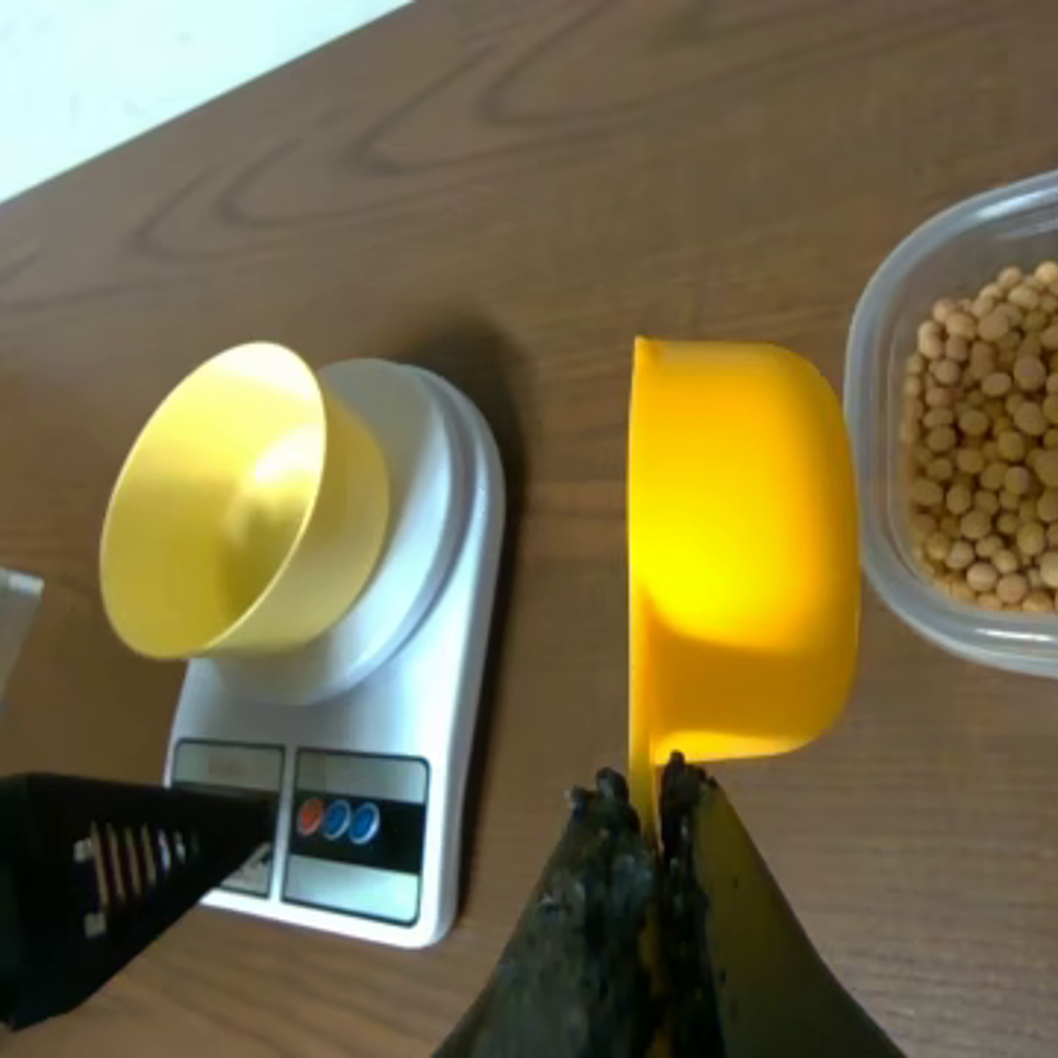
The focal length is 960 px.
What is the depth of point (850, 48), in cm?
36.9
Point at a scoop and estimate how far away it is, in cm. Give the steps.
Pixel: (739, 474)
Endpoints: (742, 345), (742, 756)
Apparent size = 756 - 345 = 411 px
Actual size ~ 4.7 cm
Depth = focal length * actual size / apparent size = 960 * 4.7 / 411 = 11.0 cm
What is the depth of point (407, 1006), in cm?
32.4
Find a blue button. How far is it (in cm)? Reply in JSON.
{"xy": [368, 818], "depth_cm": 33.5}
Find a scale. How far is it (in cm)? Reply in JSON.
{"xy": [327, 724], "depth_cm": 35.5}
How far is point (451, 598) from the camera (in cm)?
34.3
